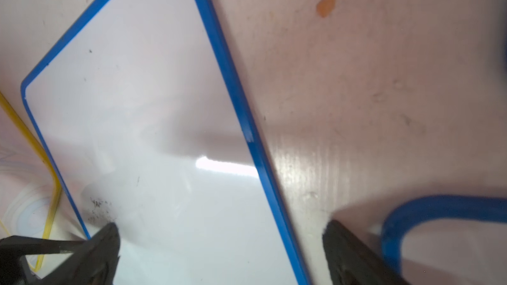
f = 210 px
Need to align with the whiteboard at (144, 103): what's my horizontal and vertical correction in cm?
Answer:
5.1 cm left; 3.3 cm up
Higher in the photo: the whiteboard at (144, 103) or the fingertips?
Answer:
the whiteboard at (144, 103)
